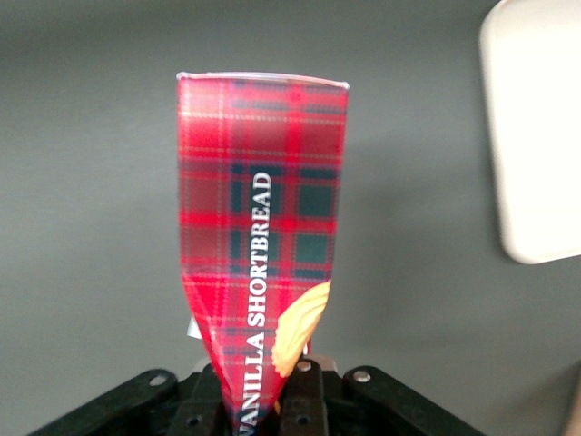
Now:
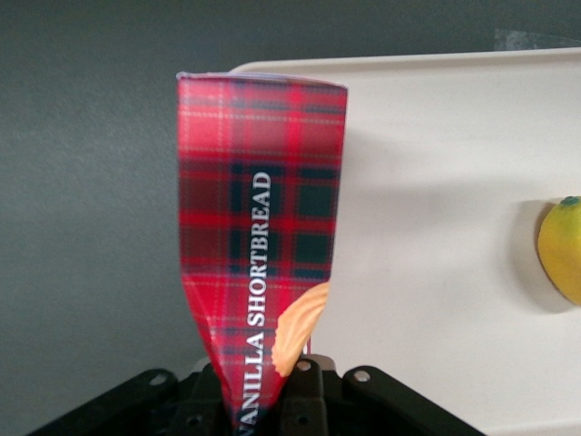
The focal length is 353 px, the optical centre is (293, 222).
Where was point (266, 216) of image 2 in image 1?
moved
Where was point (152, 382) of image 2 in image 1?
on the gripper
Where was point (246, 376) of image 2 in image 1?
moved
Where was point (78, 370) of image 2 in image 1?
[401, 208]
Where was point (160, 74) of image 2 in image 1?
[447, 14]
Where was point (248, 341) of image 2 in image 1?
moved
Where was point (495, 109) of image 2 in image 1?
out of view
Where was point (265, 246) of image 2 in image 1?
moved
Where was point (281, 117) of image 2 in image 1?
moved
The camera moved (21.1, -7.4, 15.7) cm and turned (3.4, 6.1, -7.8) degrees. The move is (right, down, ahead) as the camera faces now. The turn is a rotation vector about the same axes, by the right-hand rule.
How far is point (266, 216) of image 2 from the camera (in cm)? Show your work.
Same point in image 1: it moved, so can't triangulate
Depth ≈ 9.0 cm
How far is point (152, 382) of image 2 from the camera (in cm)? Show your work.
Same point in image 1: it moves with the camera, so can't triangulate
Depth ≈ 10.6 cm
